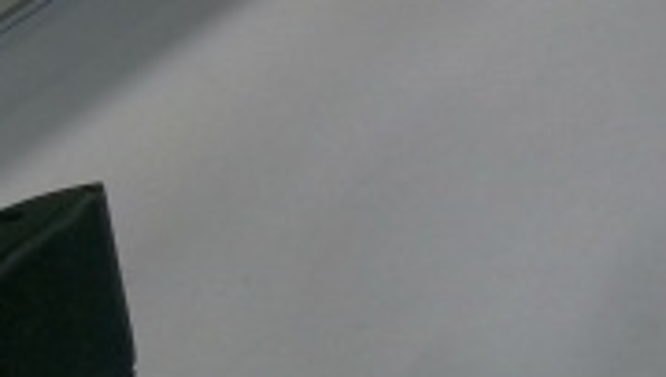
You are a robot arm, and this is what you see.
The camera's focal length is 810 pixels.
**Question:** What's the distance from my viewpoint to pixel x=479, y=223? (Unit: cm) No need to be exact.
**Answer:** That's 16 cm.

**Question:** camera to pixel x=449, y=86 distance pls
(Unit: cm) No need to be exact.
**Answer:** Maybe 19 cm.

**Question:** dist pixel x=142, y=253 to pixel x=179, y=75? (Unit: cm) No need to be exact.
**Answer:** Somewhere around 5 cm.

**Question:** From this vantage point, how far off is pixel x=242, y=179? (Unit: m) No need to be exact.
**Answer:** Somewhere near 0.18 m.

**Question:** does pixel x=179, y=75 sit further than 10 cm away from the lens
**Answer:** Yep

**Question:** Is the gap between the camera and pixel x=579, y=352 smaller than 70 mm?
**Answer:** Nope

